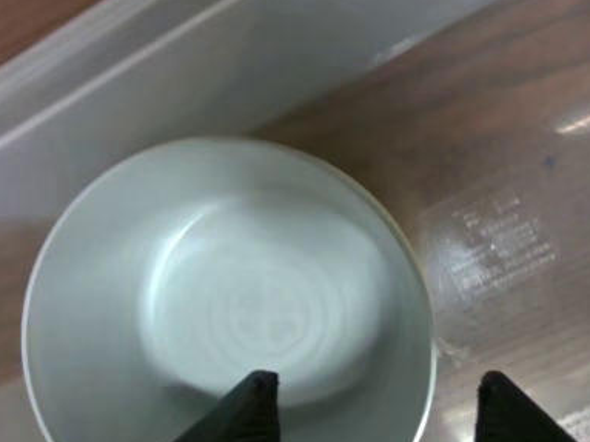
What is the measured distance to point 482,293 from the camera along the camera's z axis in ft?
0.612

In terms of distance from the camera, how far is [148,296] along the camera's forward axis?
0.633ft

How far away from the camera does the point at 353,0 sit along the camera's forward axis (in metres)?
0.193

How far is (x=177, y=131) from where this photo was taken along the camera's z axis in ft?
0.705

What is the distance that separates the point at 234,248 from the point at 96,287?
4.6 cm

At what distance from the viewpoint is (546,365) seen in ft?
0.597

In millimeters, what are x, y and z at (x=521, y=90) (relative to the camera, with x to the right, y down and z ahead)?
(85, -50, 178)

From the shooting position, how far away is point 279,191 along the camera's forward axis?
0.171 metres

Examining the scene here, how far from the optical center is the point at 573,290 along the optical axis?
0.178 m

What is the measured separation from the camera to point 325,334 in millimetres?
182

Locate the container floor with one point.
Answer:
(549, 207)

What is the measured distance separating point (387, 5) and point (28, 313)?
160 millimetres

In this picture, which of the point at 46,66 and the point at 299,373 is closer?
the point at 299,373

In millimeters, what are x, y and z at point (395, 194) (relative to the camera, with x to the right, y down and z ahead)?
(39, -10, 193)

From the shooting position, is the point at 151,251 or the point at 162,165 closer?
the point at 162,165

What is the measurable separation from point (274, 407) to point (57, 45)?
0.641 feet

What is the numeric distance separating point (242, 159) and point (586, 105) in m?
0.128

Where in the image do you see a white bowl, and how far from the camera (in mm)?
[227, 305], 191 mm
